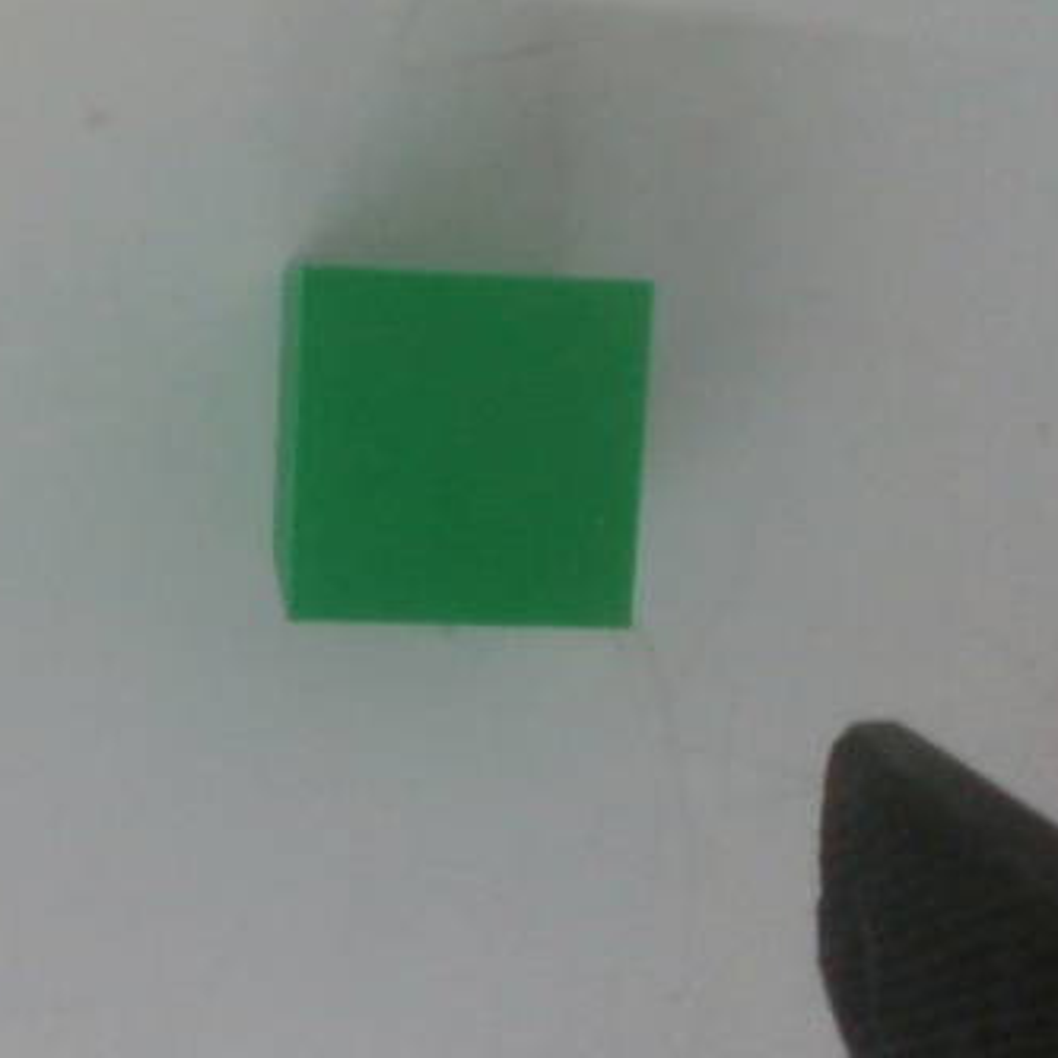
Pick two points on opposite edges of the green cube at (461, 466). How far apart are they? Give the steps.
Real size ≈ 4.9 cm
Endpoints: (455, 624), (469, 275)
Size in the image = √((469 − 455)² + (624 − 275)²) = 349 px
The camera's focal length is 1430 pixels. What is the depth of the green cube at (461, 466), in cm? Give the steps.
Distance = focal length × real size ÷ size in the image = 1430 × 4.9 ÷ 349 = 20.1 cm
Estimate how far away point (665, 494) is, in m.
0.259
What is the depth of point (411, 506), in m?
0.202
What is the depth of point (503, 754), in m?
0.262
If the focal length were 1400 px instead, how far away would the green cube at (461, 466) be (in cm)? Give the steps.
Distance = focal length × real size ÷ size in the image = 1400 × 4.9 ÷ 349 = 19.7 cm
